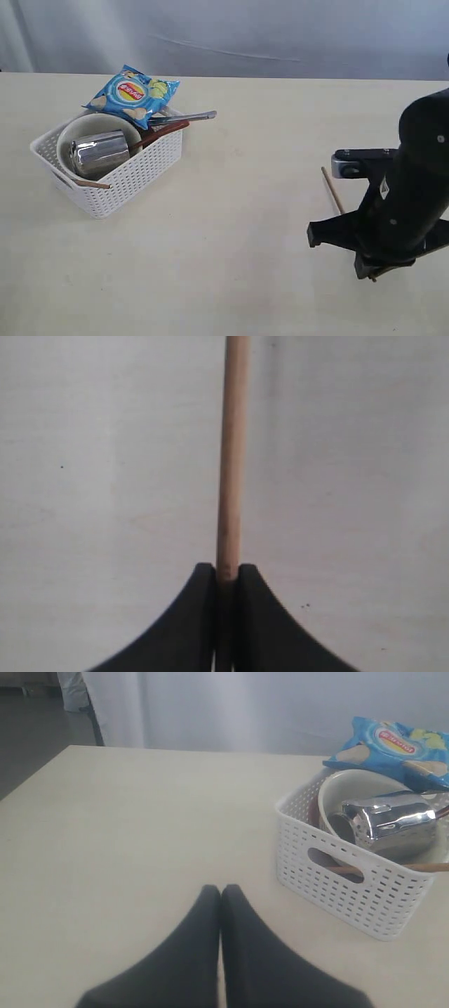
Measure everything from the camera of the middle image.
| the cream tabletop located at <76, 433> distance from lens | 17.2 cm |
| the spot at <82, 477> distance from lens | 17.8 cm |
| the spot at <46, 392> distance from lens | 16.6 cm |
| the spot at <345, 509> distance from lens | 18.5 cm |
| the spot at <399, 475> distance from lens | 18.0 cm |
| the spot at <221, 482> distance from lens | 17.8 cm |
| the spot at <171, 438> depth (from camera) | 17.4 cm |
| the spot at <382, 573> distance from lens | 19.6 cm |
